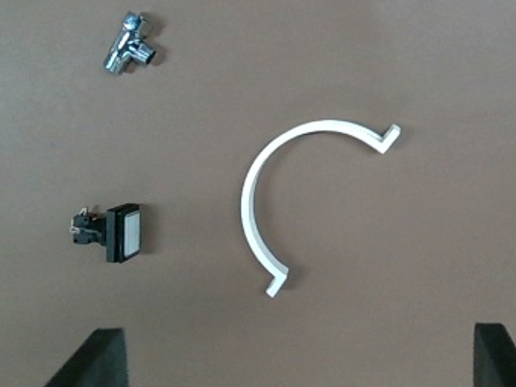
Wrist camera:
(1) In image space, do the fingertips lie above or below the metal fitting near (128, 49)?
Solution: Below.
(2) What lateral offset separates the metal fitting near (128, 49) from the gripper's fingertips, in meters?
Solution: 0.188 m left.
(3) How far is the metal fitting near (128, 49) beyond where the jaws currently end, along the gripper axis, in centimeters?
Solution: 39.2 cm.
